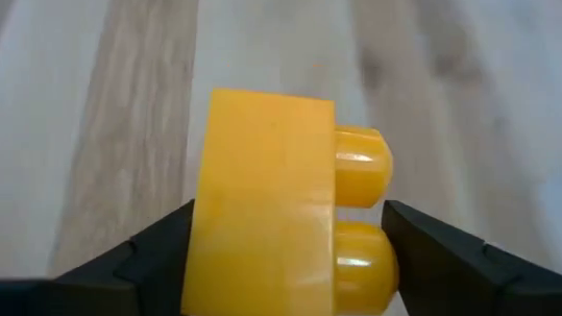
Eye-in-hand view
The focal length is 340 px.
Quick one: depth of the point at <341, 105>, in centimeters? Its depth is about 17.3 cm.
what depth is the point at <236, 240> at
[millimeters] The depth is 86 mm.
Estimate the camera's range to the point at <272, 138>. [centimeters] That's 9.5 cm.
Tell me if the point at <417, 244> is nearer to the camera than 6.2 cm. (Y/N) N
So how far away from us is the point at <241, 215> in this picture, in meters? 0.088 m from the camera.
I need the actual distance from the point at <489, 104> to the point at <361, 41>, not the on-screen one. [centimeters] ~7.9 cm
